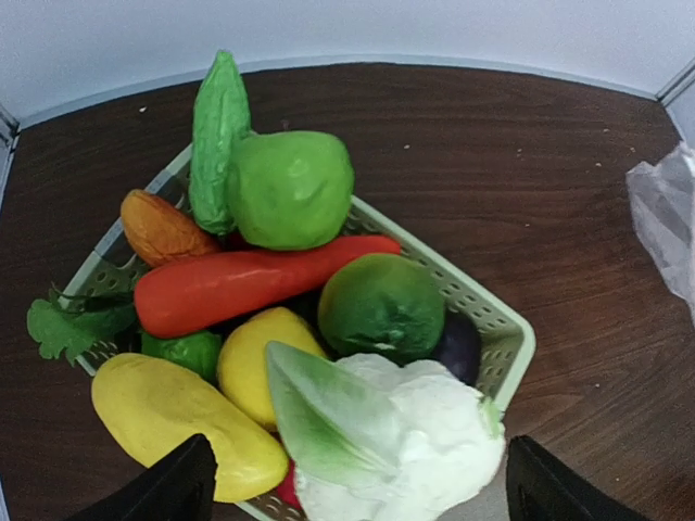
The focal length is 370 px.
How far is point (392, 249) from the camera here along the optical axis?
0.811ft

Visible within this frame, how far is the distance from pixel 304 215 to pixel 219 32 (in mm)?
319

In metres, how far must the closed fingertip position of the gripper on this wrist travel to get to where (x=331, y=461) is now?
0.058

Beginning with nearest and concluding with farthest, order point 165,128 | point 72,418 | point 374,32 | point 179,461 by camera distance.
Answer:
point 179,461, point 72,418, point 165,128, point 374,32

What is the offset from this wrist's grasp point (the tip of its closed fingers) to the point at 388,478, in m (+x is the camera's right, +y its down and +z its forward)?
(0.013, 0.041, 0.054)

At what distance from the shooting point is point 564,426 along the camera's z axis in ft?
0.998

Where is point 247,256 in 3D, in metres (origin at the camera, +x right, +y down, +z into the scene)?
(-0.064, -0.008, 0.208)

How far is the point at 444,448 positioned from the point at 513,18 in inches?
19.83

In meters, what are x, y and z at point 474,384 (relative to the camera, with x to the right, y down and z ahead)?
(0.085, 0.082, 0.247)

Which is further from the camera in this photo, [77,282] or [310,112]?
[310,112]

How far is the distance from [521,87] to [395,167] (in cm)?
25.2

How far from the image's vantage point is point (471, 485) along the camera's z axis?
168 millimetres

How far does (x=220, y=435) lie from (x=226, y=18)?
1.339 feet

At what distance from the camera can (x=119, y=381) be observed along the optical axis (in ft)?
0.516

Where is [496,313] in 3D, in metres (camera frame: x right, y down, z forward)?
(0.100, 0.030, 0.246)

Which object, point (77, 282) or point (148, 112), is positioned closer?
point (77, 282)

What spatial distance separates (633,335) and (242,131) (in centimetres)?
45.5

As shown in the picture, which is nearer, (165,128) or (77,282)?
(77,282)

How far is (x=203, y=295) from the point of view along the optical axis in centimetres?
19.2

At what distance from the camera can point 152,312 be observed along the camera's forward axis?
0.184 meters

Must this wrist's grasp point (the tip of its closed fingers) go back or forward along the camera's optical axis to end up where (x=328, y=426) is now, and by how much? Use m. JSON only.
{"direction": "forward", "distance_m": 0.048}

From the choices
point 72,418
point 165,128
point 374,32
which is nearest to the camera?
point 72,418

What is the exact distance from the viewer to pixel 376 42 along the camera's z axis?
0.405 metres

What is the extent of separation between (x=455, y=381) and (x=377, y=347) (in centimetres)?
4.7

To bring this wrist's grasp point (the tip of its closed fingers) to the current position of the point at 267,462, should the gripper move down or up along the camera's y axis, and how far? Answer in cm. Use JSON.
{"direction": "down", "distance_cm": 4.4}

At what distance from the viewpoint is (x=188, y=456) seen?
0.078 meters

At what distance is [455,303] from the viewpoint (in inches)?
10.42
